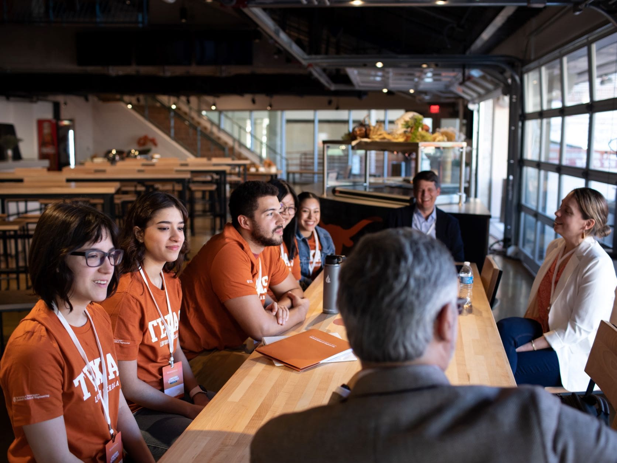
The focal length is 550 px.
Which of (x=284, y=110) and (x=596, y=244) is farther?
(x=284, y=110)

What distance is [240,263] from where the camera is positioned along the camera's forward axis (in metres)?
2.42

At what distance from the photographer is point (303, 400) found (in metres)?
1.63

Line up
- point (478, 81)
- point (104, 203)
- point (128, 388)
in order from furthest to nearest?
point (478, 81) → point (104, 203) → point (128, 388)

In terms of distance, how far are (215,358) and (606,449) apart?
6.65 feet

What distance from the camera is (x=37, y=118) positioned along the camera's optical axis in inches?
623

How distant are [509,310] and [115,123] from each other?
54.0 feet

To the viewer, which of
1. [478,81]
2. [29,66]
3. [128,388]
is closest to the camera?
[128,388]

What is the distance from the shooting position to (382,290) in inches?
32.5

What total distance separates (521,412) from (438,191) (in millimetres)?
3872

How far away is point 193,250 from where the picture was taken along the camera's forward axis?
7.80 metres

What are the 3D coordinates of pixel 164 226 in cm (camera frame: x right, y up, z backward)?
(-57, 2, -218)

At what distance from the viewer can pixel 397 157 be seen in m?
7.62

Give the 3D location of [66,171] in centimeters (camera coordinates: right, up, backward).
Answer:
(-384, 95, -881)

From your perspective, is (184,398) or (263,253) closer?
(184,398)

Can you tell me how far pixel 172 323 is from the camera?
7.04ft

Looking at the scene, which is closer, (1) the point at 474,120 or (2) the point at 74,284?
(2) the point at 74,284

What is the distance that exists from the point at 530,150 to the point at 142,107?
14436 millimetres

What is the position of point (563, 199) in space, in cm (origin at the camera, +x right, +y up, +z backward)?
(135, 17, -294)

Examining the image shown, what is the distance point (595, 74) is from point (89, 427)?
5062 mm

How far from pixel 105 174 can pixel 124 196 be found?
0.59m

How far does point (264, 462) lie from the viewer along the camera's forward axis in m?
0.84

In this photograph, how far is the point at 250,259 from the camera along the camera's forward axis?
2549 millimetres
